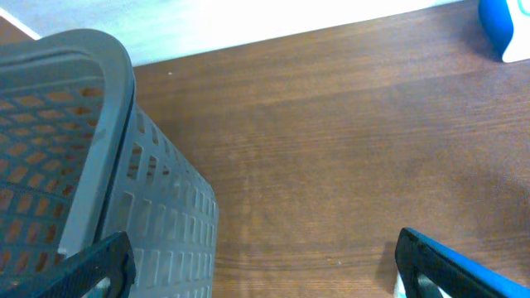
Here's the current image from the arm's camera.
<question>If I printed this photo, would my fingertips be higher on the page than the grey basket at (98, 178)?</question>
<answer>no</answer>
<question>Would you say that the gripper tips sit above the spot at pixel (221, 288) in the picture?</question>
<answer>yes</answer>
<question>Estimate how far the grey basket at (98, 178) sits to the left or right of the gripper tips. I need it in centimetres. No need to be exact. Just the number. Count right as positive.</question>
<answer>-9</answer>
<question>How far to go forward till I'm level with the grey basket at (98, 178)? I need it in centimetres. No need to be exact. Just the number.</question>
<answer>5</answer>
